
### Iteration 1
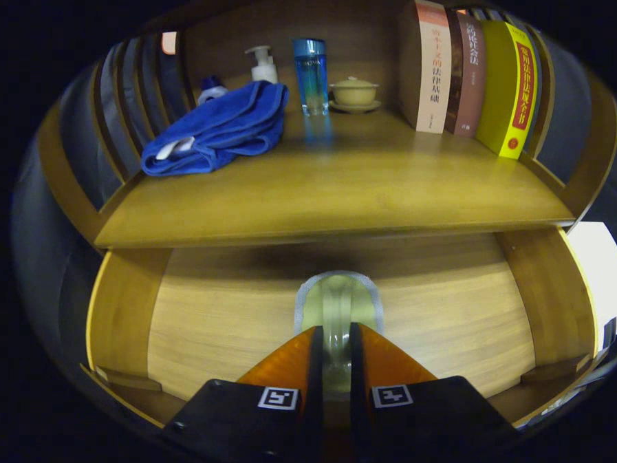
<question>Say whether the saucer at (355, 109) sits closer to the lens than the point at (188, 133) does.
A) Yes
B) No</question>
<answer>B</answer>

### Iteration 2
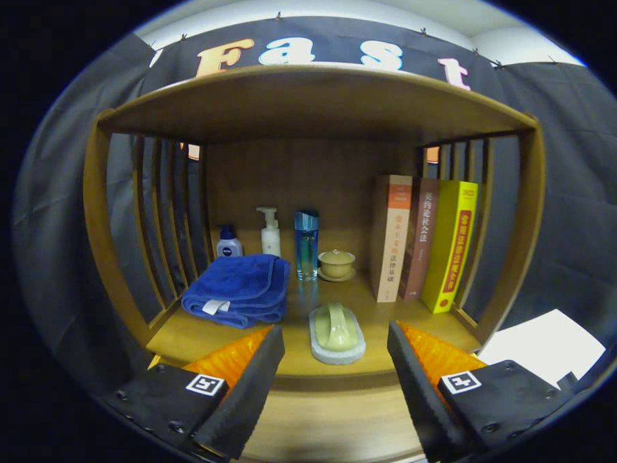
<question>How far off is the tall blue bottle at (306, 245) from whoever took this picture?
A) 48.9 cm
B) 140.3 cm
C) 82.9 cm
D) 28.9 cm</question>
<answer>A</answer>

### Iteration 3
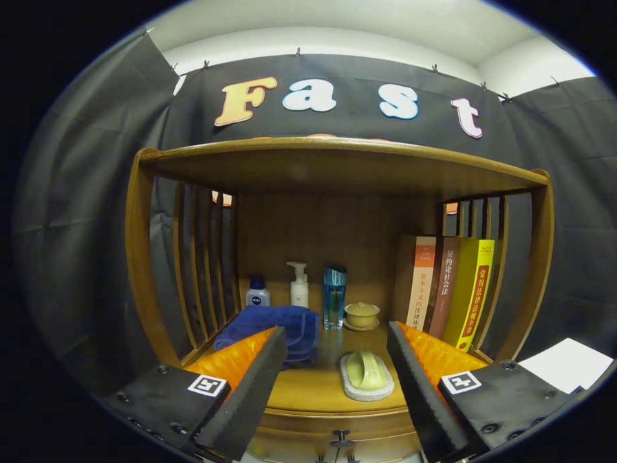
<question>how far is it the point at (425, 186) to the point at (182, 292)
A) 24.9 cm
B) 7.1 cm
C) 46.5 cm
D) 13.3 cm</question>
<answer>C</answer>
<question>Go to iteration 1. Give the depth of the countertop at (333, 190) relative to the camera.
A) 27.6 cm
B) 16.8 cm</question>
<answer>B</answer>
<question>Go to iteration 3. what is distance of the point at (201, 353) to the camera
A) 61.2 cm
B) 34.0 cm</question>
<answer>B</answer>
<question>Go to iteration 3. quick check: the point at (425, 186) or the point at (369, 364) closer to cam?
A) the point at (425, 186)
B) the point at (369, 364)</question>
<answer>B</answer>
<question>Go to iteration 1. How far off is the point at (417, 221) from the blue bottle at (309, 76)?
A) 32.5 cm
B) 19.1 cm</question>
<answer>A</answer>
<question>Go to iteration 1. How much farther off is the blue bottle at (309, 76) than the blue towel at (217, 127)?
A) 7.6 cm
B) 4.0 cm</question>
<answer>A</answer>
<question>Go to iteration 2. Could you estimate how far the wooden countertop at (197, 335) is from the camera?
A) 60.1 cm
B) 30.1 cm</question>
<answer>B</answer>
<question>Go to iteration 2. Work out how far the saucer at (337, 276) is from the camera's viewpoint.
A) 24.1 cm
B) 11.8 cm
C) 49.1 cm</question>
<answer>C</answer>
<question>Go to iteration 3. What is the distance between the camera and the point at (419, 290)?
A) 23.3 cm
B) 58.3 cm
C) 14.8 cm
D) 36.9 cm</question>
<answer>D</answer>
